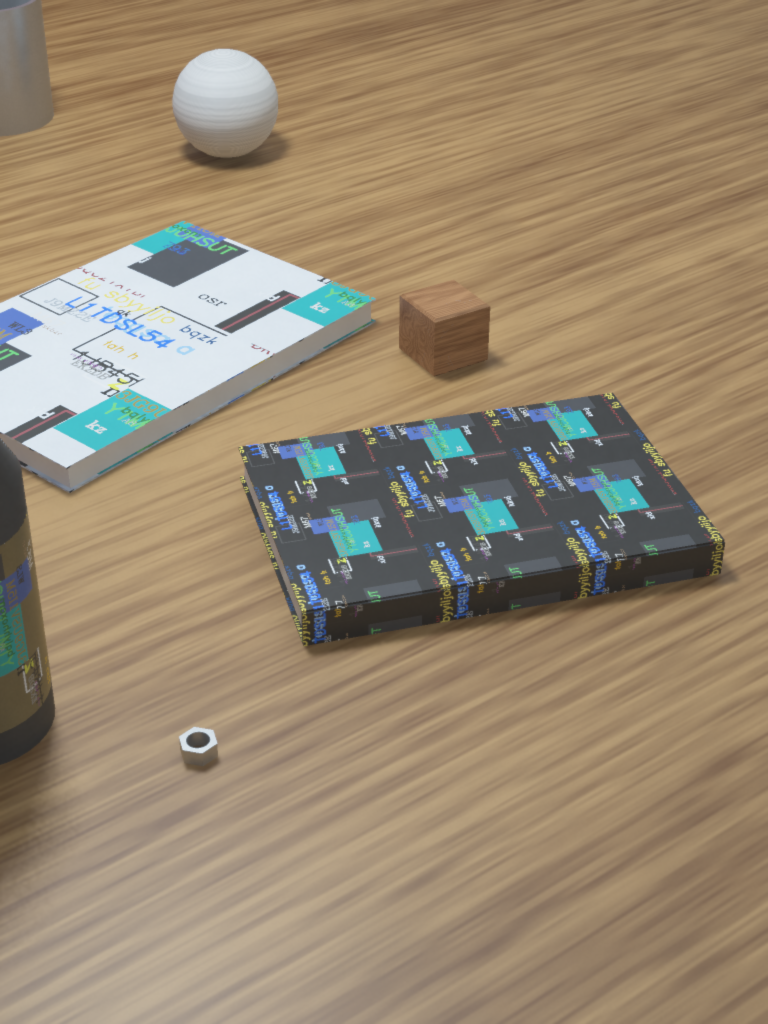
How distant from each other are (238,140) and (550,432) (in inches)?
14.63

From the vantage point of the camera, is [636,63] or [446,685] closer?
[446,685]

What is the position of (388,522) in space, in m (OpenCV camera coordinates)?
(0.002, 0.004, 0.715)

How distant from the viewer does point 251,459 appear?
75.4 cm

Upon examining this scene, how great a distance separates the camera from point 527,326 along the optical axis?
893 mm

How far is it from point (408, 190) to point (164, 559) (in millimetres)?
397

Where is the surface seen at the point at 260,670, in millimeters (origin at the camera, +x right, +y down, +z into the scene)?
(-49, 62, 662)

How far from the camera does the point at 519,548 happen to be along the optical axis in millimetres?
700

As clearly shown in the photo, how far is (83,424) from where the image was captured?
0.784m

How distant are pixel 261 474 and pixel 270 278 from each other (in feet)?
0.642

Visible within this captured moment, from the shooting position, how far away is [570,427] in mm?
778

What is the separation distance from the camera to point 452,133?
110.9 cm

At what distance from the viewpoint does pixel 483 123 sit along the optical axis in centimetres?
112.3

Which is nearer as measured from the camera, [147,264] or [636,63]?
[147,264]

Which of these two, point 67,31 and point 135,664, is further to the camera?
point 67,31

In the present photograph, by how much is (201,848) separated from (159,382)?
297 millimetres

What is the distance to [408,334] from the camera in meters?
0.857
